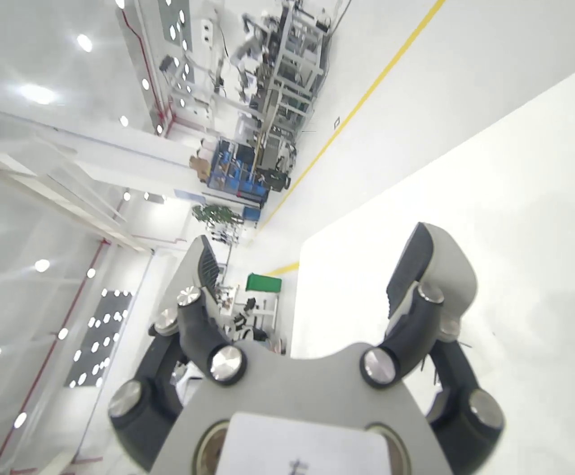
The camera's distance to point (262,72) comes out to 3.67 m.
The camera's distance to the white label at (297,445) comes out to 0.04 m.
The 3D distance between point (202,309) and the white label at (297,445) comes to 0.05 m.
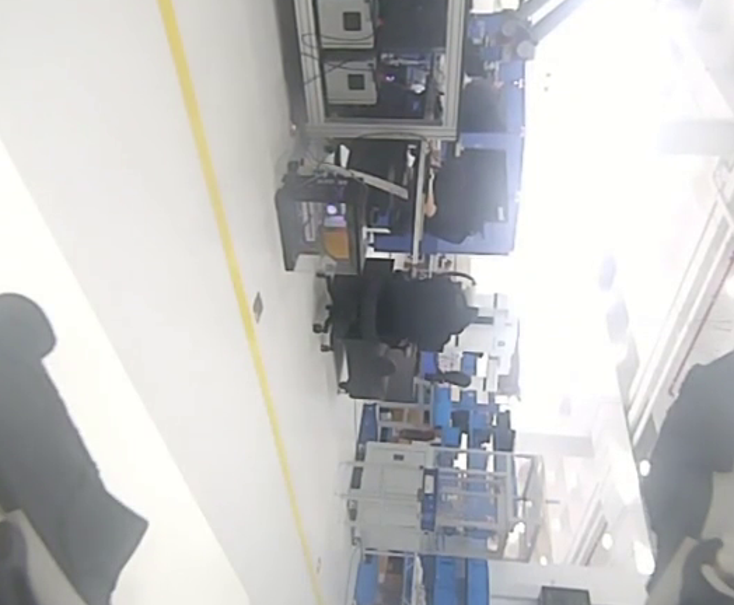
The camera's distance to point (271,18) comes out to 3.05 m.
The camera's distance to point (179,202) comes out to 2.16 m.
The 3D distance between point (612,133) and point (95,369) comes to 7.11 m.
